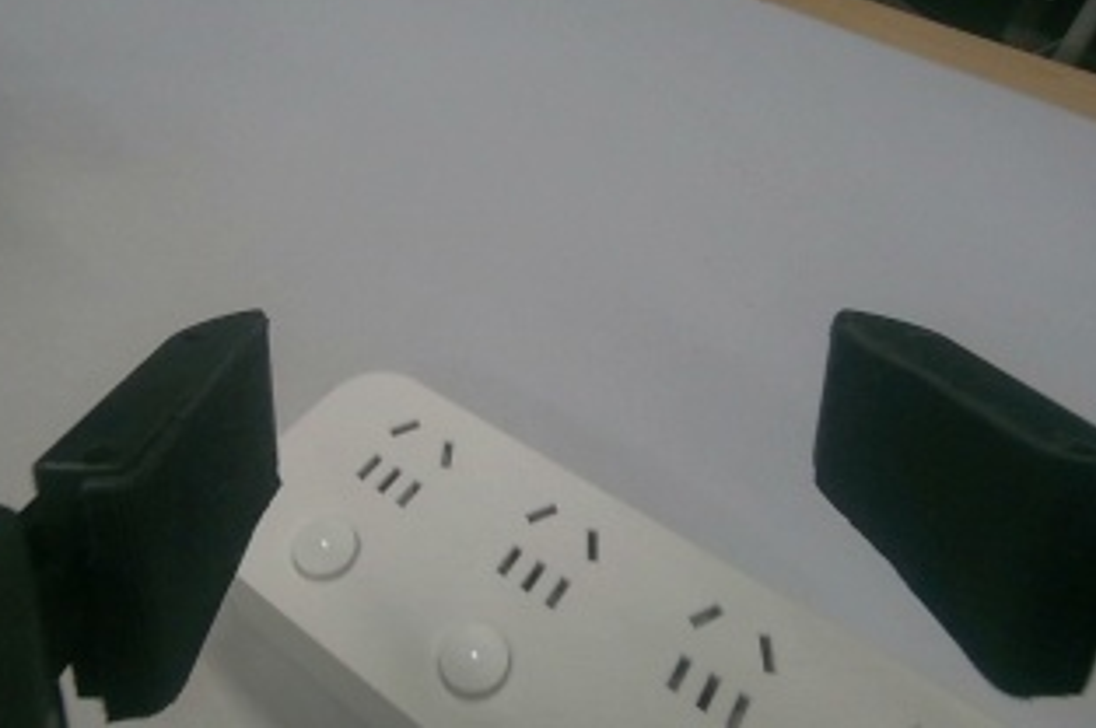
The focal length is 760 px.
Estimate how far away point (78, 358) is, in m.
0.252
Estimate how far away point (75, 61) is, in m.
0.392
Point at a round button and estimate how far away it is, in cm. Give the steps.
Location: (474, 649)
Edges: (439, 661), (509, 661)
Span in pixels = 509 − 439 = 70 px
Real span ≈ 1.4 cm
Distance from the camera = focal length × real span / span in pixels = 760 × 1.4 / 70 = 15.2 cm
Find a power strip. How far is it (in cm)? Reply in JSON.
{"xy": [463, 586], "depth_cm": 16.9}
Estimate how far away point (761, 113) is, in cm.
36.7
